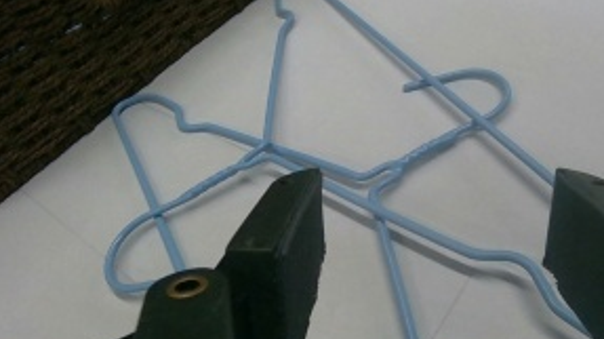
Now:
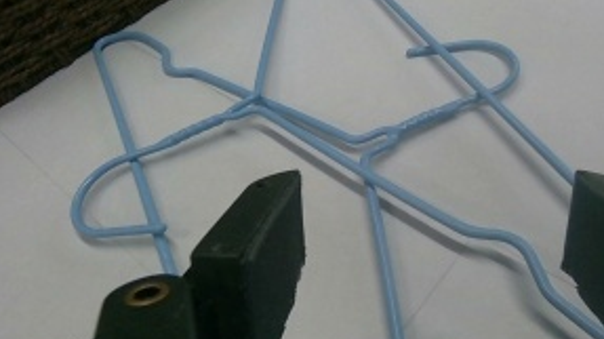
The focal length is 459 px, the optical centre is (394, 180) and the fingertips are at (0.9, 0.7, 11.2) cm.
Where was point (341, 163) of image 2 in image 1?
[351, 200]
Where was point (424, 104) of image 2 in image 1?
[423, 136]
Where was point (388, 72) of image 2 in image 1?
[387, 109]
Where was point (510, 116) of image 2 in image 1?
[505, 140]
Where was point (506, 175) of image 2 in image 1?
[506, 197]
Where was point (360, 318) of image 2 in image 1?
out of view
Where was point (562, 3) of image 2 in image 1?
[547, 24]
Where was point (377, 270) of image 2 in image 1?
[393, 299]
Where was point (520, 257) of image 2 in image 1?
[527, 274]
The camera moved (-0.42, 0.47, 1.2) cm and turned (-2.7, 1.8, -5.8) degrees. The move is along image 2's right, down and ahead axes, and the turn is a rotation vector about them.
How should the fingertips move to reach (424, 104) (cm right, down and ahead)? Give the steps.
Match in image 1: (423, 136)
Lens distortion: small
With the camera's turn undone = (423, 136) rotated by (2.7, -1.8, 5.8) degrees = (414, 117)
Shift in y = 117 - 104 = 13 px
Pixels from centre = 117 - 180 = -63 px
Depth = (focal length * move down - pixels from centre * move ahead) / shift = (459 * 0.47 - (-63) * 1.2) / 13 = (215.73 - (-75.6)) / 13 = 291.33 / 13 = 22.4 cm
Right of the camera = (x - centre x) * depth / focal length = (424 - 394) * 22.4 / 459 = 1.5 cm
Down from the camera = (y - centre y) * depth / focal length = (104 - 180) * 22.4 / 459 = -3.7 cm
From the fingertips = (right, down, depth) - fingertips = (1.5, -3.7, 22.4) - (0.9, 0.7, 11.2) = (0.6, -4.4, 11.2) cm
Between the fingers? no
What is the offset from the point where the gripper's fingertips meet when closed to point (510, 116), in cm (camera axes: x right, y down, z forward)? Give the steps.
Match in image 1: (505, 140)
Lens distortion: small
With the camera's turn undone = (505, 140) rotated by (2.7, -1.8, 5.8) degrees = (495, 129)
Shift in x = 495 - 510 = -15 px
Pixels from centre = 495 - 394 = 101 px
Depth = (focal length * move right - pixels from centre * move ahead) / shift = (459 * (-0.42) - 101 * 1.2) / (-15) = (-192.78 - 121.2) / (-15) = -313.98 / (-15) = 20.9 cm
Right of the camera = (x - centre x) * depth / focal length = (510 - 394) * 20.9 / 459 = 5.3 cm
Down from the camera = (y - centre y) * depth / focal length = (116 - 180) * 20.9 / 459 = -2.9 cm
From the fingertips = (right, down, depth) - fingertips = (5.3, -2.9, 20.9) - (0.9, 0.7, 11.2) = (4.4, -3.6, 9.7) cm
Between the fingers? no
